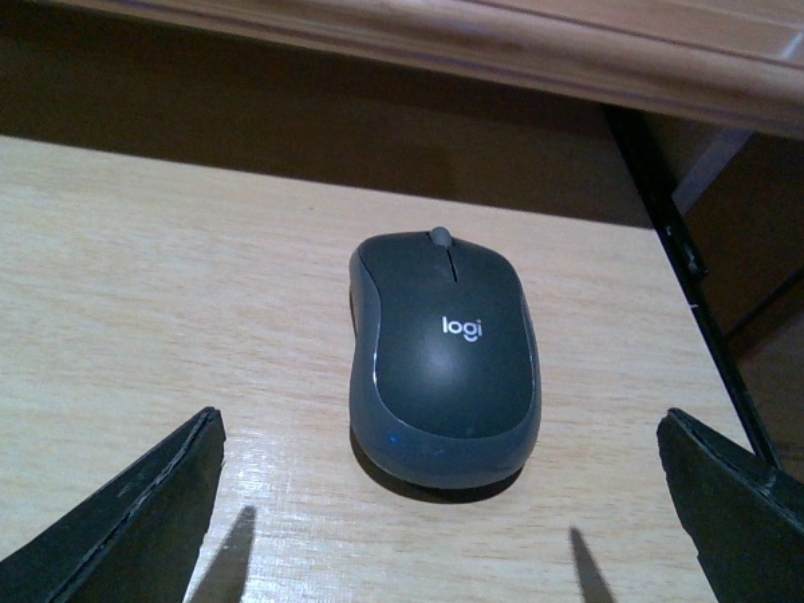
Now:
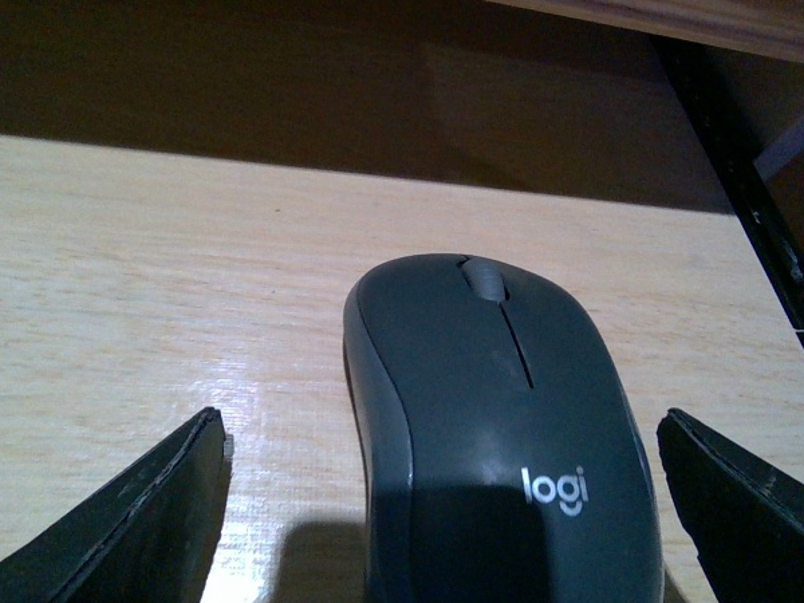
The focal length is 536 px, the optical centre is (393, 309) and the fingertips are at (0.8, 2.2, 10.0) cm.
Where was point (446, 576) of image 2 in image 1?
[393, 374]
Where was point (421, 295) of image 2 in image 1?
[396, 244]
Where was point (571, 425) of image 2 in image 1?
[477, 305]
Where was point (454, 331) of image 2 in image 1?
[414, 259]
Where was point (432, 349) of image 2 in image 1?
[398, 267]
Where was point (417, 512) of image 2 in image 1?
[382, 343]
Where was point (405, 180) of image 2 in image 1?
[402, 194]
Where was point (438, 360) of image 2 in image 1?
[401, 272]
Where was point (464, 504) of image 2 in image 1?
[408, 336]
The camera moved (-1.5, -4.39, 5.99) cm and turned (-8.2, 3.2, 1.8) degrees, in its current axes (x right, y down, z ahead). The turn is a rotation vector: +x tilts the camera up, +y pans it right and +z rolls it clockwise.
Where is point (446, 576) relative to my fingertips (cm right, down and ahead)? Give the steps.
In image 1: (393, 374)
Lens distortion: small
Corrected for the turn = (393, 374) rotated by (8.2, -3.2, -1.8) degrees = (364, 297)
Disparity in y = 297 - 576 = -279 px
Pixels from centre = 297 - 309 = -12 px
Depth = (focal length * move down - pixels from centre * move ahead) / disparity = (536 * (-4.39) - (-12) * 5.99) / (-279) = (-2353.04 - (-71.88)) / (-279) = -2281.16 / (-279) = 8.2 cm
Right of the camera = (x - centre x) * depth / focal length = (446 - 393) * 8.2 / 536 = 0.8 cm
Down from the camera = (y - centre y) * depth / focal length = (576 - 309) * 8.2 / 536 = 4.1 cm
Offset = (right, down, depth) - fingertips = (0.8, 4.1, 8.2) - (0.8, 2.2, 10.0) = (0.0, 1.9, -1.8) cm
Is that point where the fingertips would close? maybe
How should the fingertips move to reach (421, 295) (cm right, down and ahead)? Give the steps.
In image 1: (396, 244)
Lens distortion: small
Corrected for the turn = (396, 244) rotated by (8.2, -3.2, -1.8) degrees = (362, 164)
Disparity in y = 164 - 295 = -131 px
Pixels from centre = 164 - 309 = -145 px
Depth = (focal length * move down - pixels from centre * move ahead) / disparity = (536 * (-4.39) - (-145) * 5.99) / (-131) = (-2353.04 - (-868.55)) / (-131) = -1484.49 / (-131) = 11.3 cm
Right of the camera = (x - centre x) * depth / focal length = (421 - 393) * 11.3 / 536 = 0.6 cm
Down from the camera = (y - centre y) * depth / focal length = (295 - 309) * 11.3 / 536 = -0.3 cm
Offset = (right, down, depth) - fingertips = (0.6, -0.3, 11.3) - (0.8, 2.2, 10.0) = (-0.2, -2.5, 1.3) cm
Is that point where the fingertips would close? no
